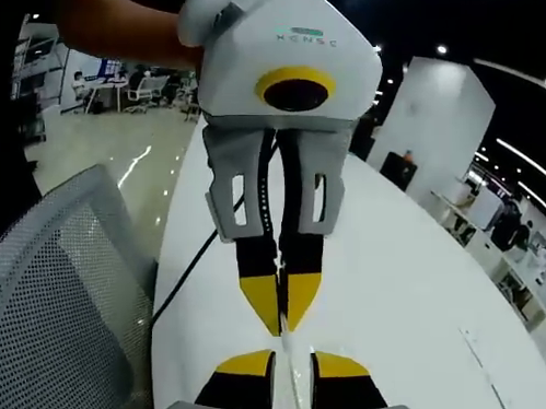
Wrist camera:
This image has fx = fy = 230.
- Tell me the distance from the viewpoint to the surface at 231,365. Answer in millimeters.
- 75 millimeters
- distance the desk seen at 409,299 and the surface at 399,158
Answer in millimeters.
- 2377 millimeters
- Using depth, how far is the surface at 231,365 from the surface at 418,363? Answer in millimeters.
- 348 millimeters
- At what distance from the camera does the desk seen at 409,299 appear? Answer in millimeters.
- 386 millimeters
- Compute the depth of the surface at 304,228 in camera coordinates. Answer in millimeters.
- 134 millimeters
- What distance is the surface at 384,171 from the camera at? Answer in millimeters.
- 2480 millimeters
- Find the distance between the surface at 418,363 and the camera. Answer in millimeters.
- 245 millimeters
